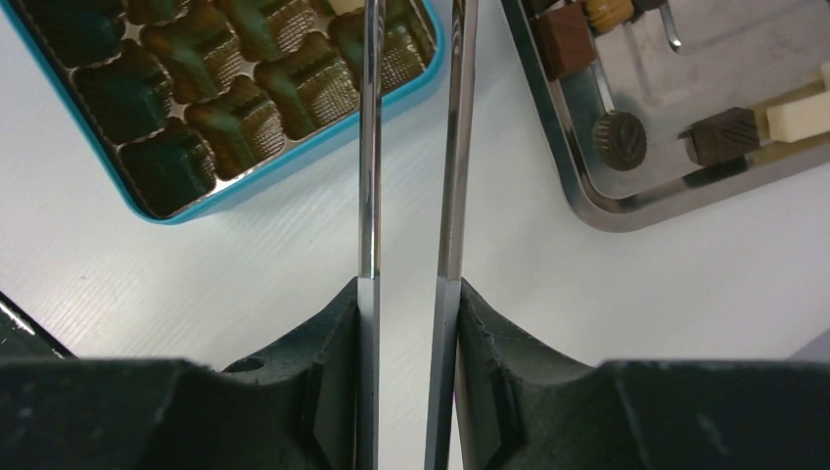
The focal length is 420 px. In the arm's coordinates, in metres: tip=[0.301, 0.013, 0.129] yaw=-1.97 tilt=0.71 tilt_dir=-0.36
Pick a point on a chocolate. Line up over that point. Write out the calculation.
Chocolate: at (724, 134)
Spot straight below the gripper: (417, 229)
Gap right in the image: about 0.171 m
Gap up in the image: about 0.057 m
Image right, in the arm's axes = (cos(yaw), sin(yaw)) = (cos(-1.97), sin(-1.97)) = (-0.389, -0.921)
Image up, in the arm's axes = (-sin(yaw), cos(yaw)) = (0.921, -0.389)
Move = gap right * image right + gap up * image up = 0.171 * (-0.389, -0.921) + 0.057 * (0.921, -0.389) = (-0.014, -0.180) m
Target = tip + move = (0.301, 0.013) + (-0.014, -0.180) = (0.287, -0.167) m
Length of the move = sqrt((-0.014)^2 + (-0.180)^2) = 0.181 m
Lined up to begin with (within 0.02 m)? 0.181 >= 0.02, so no
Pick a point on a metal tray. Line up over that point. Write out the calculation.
Metal tray: at (710, 56)
Spot straight below the gripper: (417, 229)
Gap right in the image: about 0.167 m
Gap up in the image: about 0.102 m
Image right, in the arm's axes = (cos(yaw), sin(yaw)) = (cos(-1.97), sin(-1.97)) = (-0.389, -0.921)
Image up, in the arm's axes = (-sin(yaw), cos(yaw)) = (0.921, -0.389)
Move = gap right * image right + gap up * image up = 0.167 * (-0.389, -0.921) + 0.102 * (0.921, -0.389) = (0.029, -0.193) m
Target = tip + move = (0.301, 0.013) + (0.029, -0.193) = (0.330, -0.180) m
Length of the move = sqrt(0.029^2 + (-0.193)^2) = 0.195 m
Lined up to begin with (within 0.02 m)? 0.195 >= 0.02, so no
